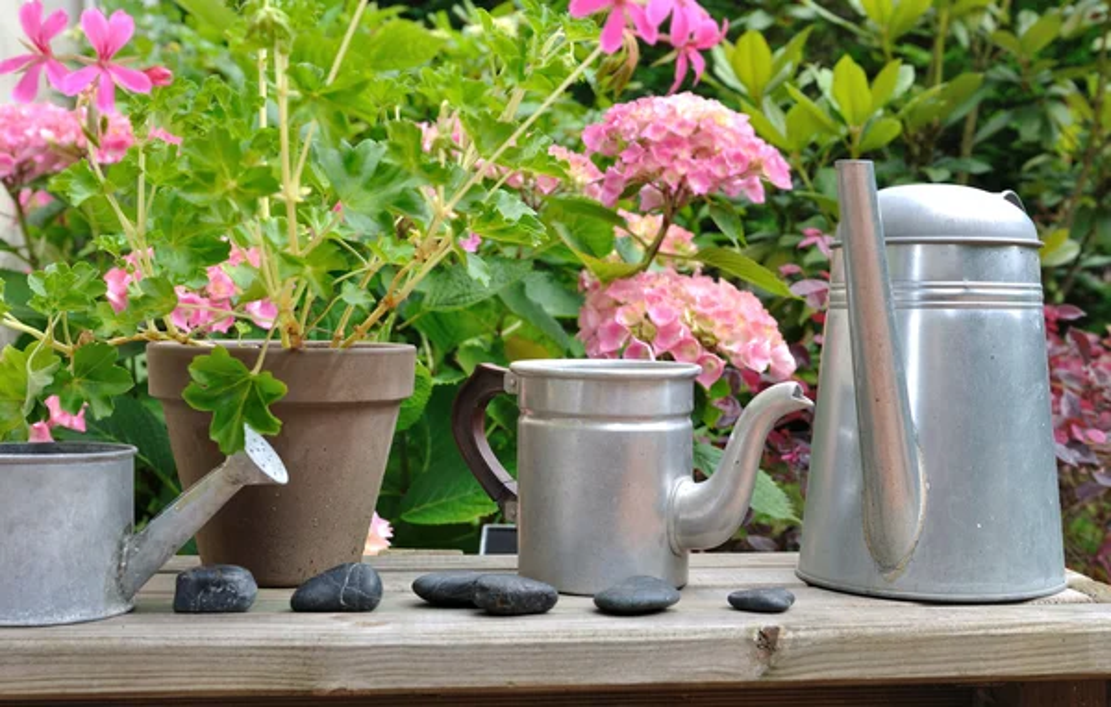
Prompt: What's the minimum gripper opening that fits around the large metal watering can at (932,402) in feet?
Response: 0.5 ft.

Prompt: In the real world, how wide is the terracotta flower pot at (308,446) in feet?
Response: 0.6 ft.

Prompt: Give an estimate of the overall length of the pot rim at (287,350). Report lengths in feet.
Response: 0.6 ft.

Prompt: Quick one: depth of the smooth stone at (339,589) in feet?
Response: 4.2 ft.

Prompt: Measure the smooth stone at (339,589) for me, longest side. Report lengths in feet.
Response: 0.2 ft.

